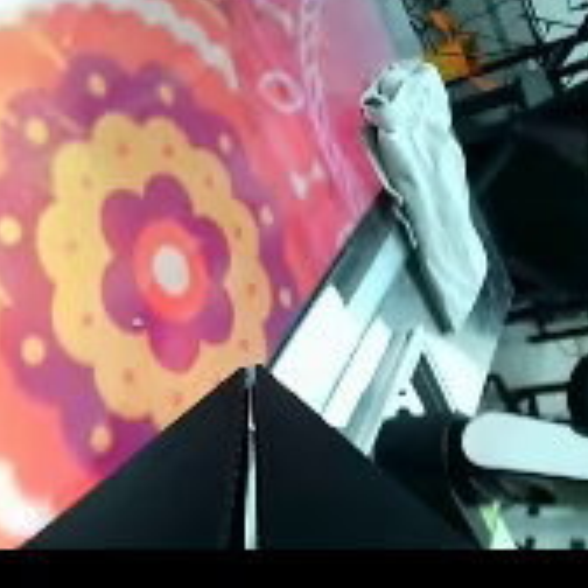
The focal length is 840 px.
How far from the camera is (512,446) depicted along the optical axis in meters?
0.74

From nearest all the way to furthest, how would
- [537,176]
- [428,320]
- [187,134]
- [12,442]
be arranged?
[12,442] < [187,134] < [428,320] < [537,176]

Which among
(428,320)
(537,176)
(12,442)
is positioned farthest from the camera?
(537,176)

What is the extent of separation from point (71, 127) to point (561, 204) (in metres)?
1.32

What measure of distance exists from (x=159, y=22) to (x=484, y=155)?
123.3cm

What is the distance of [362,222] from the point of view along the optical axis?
0.92 meters

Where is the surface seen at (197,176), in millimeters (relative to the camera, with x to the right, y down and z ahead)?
(-77, -94, 671)

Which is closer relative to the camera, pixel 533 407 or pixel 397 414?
pixel 397 414

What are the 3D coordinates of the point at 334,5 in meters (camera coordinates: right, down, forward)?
(0.045, -0.323, 0.933)

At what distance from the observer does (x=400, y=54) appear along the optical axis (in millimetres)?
1076

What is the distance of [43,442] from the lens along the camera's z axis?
50.4cm

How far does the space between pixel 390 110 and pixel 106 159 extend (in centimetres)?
44.0

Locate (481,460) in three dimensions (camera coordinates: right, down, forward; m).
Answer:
(0.162, 0.144, 0.743)

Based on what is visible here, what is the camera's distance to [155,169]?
629 mm

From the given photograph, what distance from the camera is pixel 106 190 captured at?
1.899 ft

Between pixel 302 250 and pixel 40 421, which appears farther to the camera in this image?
pixel 302 250

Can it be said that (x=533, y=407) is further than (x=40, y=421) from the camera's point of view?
Yes

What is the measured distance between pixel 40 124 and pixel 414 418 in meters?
0.46

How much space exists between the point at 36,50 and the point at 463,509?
0.53 meters

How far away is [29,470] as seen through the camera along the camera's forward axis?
1.619 feet

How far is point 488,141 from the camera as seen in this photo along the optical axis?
1774mm

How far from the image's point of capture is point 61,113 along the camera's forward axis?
0.55m

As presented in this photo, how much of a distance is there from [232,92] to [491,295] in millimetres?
603
